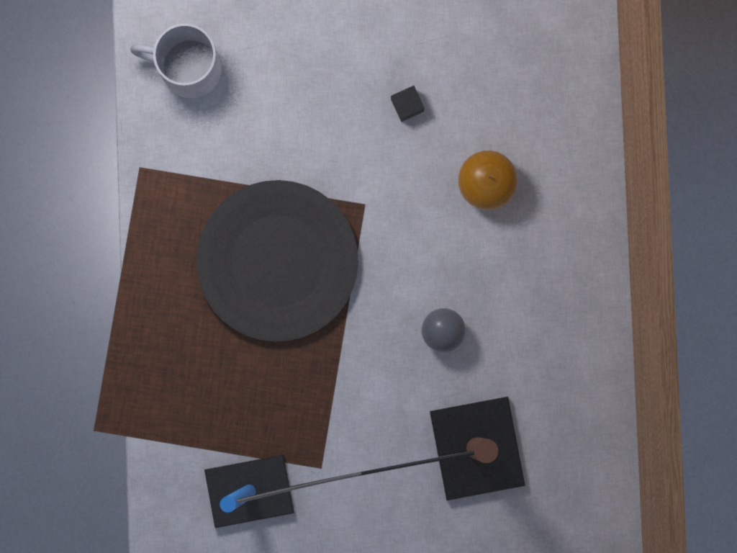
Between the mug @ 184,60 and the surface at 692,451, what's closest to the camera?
the mug @ 184,60

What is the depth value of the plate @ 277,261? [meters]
2.74 m

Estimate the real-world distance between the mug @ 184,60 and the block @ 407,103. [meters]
0.31 m

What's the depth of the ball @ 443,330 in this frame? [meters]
2.68 m

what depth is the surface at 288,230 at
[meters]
2.75 m

